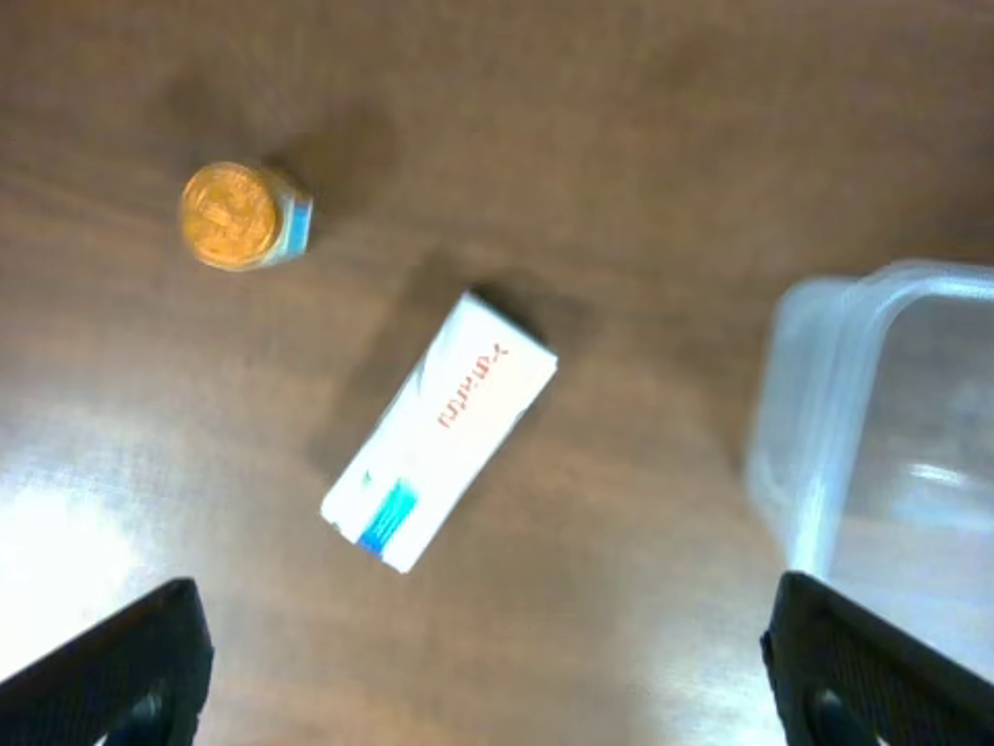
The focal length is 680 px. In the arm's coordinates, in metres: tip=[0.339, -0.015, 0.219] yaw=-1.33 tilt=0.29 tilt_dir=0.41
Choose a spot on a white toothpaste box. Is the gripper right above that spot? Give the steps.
White toothpaste box: at (485, 369)
Spot straight below the gripper: (516, 375)
Error right in the picture ≈ -0.013 m
Error up in the picture ≈ 0.003 m
Picture right, in the arm's axes = (cos(yaw), sin(yaw)) = (cos(-1.33), sin(-1.33)) = (0.238, -0.971)
Picture up, in the arm's axes = (-sin(yaw), cos(yaw)) = (0.971, 0.238)
Move = error right · picture right + error up · picture up = -0.013 · (0.238, -0.971) + 0.003 · (0.971, 0.238) = (0.000, 0.013) m
Target = tip + move = (0.339, -0.015) + (0.000, 0.013) = (0.339, -0.002) m
Length of the move = √(0.000² + 0.013²) = 0.013 m
Lined up (within 0.02 m)? 0.013 < 0.02, so yes
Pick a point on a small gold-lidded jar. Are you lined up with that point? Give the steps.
Small gold-lidded jar: at (247, 210)
Spot straight below the gripper: (516, 375)
Error right in the picture ≈ -0.105 m
Error up in the picture ≈ 0.068 m
Picture right, in the arm's axes = (cos(yaw), sin(yaw)) = (cos(-1.33), sin(-1.33)) = (0.238, -0.971)
Picture up, in the arm's axes = (-sin(yaw), cos(yaw)) = (0.971, 0.238)
Move = error right · picture right + error up · picture up = -0.105 · (0.238, -0.971) + 0.068 · (0.971, 0.238) = (0.041, 0.118) m
Target = tip + move = (0.339, -0.015) + (0.041, 0.118) = (0.380, 0.103) m
Length of the move = √(0.041² + 0.118²) = 0.125 m
Lined up (within 0.02 m)? 0.125 ≥ 0.02, so no
